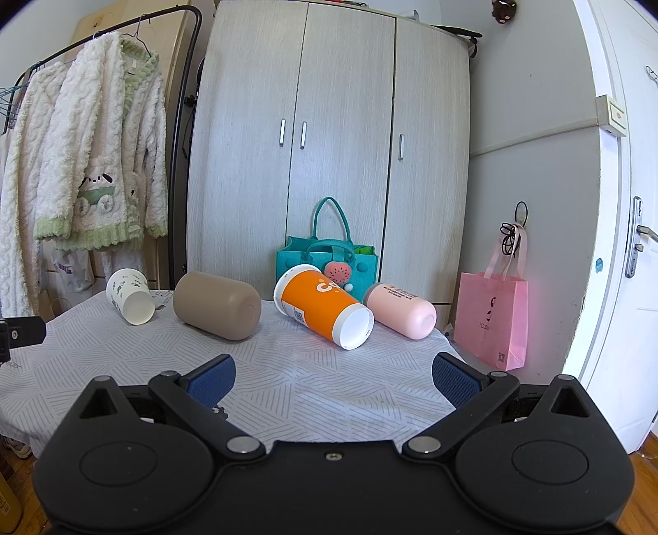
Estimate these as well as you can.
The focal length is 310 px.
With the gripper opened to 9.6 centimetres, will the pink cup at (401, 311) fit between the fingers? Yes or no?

Yes

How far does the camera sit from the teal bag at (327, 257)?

Roughly 88.0 centimetres

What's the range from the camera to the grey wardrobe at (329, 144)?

Roughly 99.0 centimetres

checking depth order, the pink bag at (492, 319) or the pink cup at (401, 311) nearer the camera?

The pink cup

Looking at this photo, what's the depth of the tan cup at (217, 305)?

Roughly 35.7 centimetres

